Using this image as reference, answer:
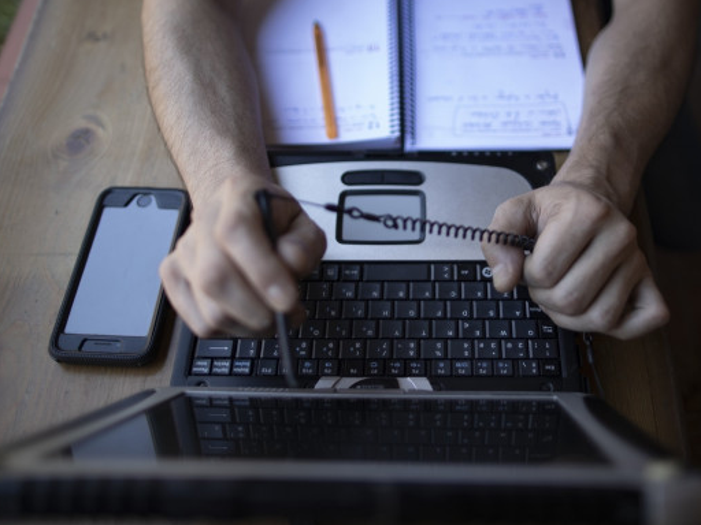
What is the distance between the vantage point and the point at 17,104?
858mm

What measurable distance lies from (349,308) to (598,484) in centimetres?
37

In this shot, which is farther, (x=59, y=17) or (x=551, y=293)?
(x=59, y=17)

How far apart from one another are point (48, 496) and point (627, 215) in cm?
62

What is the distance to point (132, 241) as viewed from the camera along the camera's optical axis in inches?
29.1

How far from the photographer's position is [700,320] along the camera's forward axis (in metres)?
1.48

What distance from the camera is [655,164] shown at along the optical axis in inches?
37.6

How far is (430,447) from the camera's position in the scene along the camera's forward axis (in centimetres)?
51

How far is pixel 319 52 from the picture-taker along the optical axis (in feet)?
2.82

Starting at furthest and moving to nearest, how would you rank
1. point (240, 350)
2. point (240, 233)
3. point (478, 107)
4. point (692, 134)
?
point (692, 134), point (478, 107), point (240, 350), point (240, 233)

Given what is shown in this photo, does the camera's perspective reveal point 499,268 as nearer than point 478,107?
Yes

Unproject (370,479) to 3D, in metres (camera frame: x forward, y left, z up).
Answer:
(0.35, -0.01, -0.11)

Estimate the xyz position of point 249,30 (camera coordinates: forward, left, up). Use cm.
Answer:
(89, 14, 32)

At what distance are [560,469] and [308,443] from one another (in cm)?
23

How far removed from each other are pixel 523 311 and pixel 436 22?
1.46 feet

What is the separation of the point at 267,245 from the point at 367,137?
0.30 metres

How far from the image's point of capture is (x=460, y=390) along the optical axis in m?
0.61

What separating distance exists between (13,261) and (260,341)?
0.31 meters

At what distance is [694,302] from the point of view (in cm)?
151

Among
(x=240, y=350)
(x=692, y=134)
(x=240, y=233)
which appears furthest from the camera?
(x=692, y=134)

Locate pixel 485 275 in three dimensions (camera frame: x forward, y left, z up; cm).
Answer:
(68, -14, -1)

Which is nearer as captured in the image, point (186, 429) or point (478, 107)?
point (186, 429)

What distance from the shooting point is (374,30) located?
870mm
